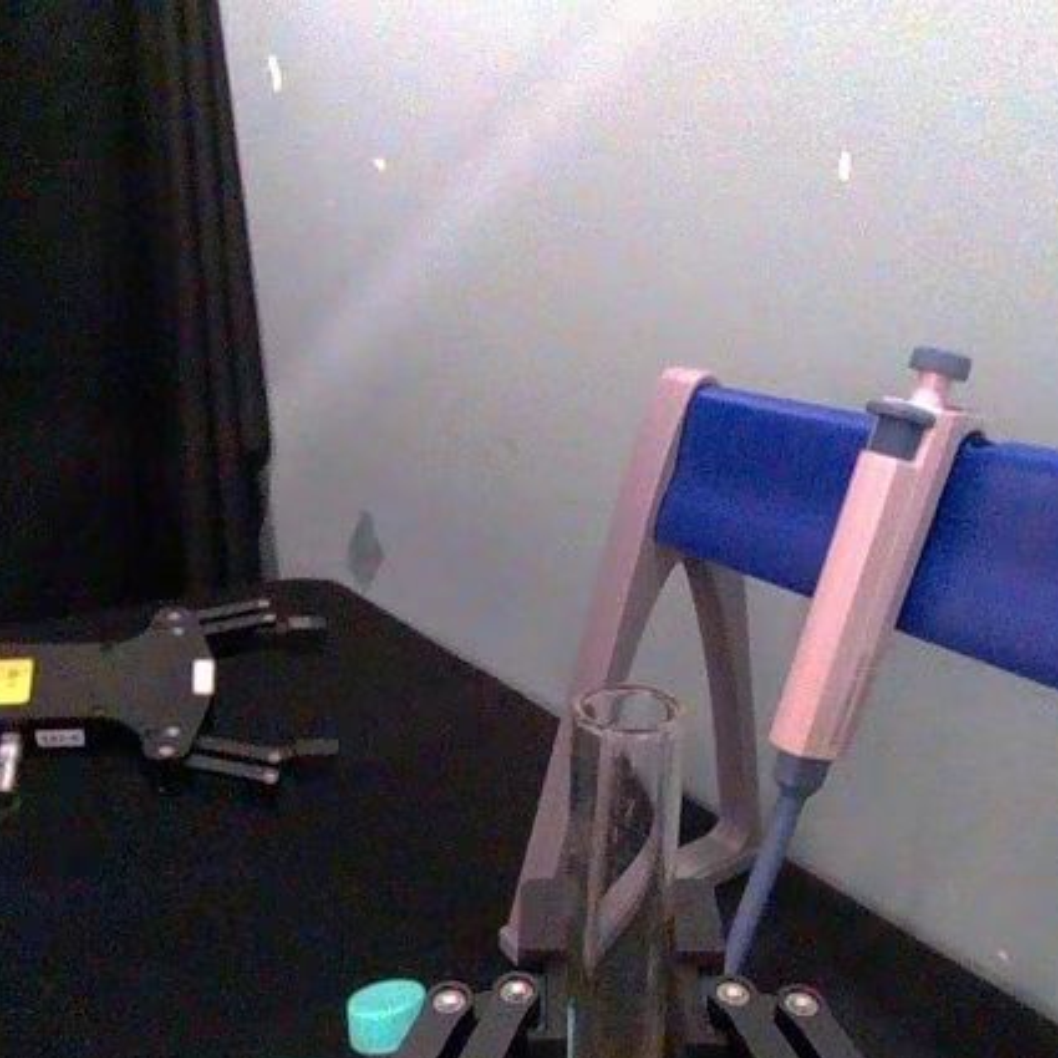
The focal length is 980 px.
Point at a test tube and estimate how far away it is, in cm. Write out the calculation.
Position in the image: (613, 1019)
Endpoints: (578, 894), (667, 899)
Size in pixels = sqrt((667 - 578)^2 + (899 - 894)^2) = 89 px
Physical size: about 1.3 cm
Depth = focal length * physical size / size in pixels = 980 * 1.3 / 89 = 14.3 cm
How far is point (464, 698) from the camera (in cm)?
72.5
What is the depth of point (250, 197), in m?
0.942
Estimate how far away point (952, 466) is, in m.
0.316
